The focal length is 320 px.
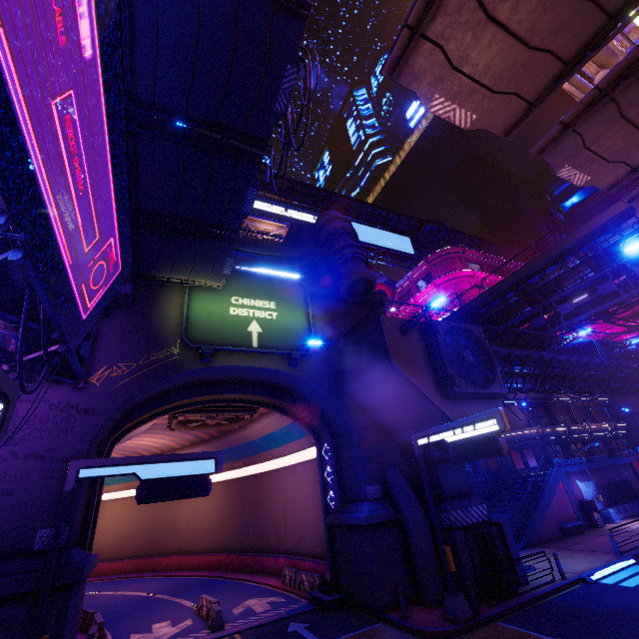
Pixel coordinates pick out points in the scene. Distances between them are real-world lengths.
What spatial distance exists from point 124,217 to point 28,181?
199 inches

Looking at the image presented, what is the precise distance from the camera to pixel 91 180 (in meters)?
8.49

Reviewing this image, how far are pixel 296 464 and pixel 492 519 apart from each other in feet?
58.8

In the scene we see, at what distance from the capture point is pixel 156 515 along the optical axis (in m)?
37.2

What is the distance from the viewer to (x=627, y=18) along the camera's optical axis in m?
6.06

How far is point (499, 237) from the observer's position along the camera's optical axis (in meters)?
74.4

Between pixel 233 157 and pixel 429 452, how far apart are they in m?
17.4

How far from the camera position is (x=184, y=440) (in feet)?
110

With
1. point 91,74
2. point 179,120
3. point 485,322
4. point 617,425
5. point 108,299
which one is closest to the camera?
point 91,74

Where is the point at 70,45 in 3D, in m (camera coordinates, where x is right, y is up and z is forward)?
(-4.75, 5.22, 6.09)

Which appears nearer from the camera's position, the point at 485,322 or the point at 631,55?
the point at 631,55

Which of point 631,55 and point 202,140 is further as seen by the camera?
point 202,140

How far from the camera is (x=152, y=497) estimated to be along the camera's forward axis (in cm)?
1190

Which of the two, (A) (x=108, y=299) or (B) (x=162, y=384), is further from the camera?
(B) (x=162, y=384)

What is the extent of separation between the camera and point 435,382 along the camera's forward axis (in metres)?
16.8

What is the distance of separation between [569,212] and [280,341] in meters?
74.6

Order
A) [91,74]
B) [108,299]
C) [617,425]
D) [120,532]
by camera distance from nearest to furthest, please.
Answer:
1. [91,74]
2. [108,299]
3. [120,532]
4. [617,425]

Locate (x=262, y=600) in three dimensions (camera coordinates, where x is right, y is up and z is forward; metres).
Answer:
(-3.55, -17.36, 19.73)

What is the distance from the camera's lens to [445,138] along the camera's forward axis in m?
71.4

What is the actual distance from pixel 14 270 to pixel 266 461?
26.2m

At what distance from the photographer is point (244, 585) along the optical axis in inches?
941

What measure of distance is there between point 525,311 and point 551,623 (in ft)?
71.2

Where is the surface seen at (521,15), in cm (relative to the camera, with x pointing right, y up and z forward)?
(385, 579, 609)
